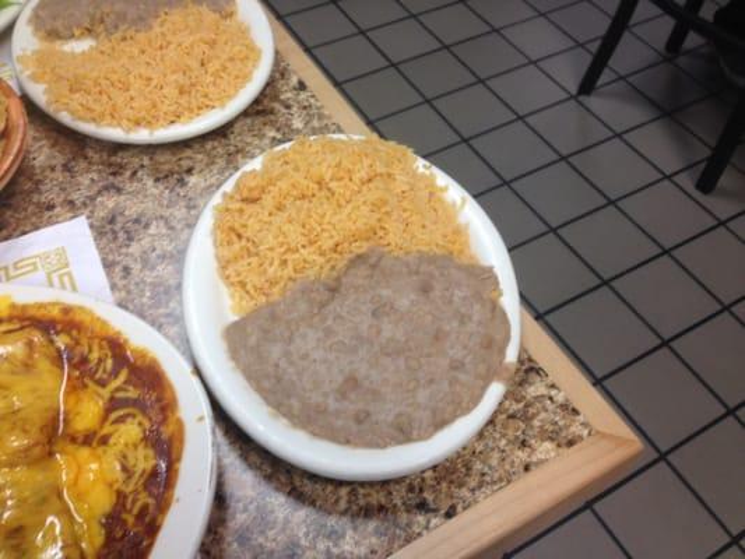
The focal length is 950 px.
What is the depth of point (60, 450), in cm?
55.5
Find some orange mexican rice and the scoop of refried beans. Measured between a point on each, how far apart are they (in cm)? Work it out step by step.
Orange mexican rice: pixel (329, 215), depth: about 66.9 cm
Scoop of refried beans: pixel (376, 348), depth: about 61.0 cm
Gap in the image plane: about 9.5 cm
Depth gap = 66.9 - 61.0 = 5.9 cm
Total distance = sqrt(gap in the image plane^2 + depth gap^2) = sqrt(9.5^2 + 5.9^2) = 11.2 cm
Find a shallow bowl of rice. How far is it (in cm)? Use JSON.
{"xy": [267, 421], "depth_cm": 58.3}
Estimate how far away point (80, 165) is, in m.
0.76
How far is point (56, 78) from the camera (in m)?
0.75
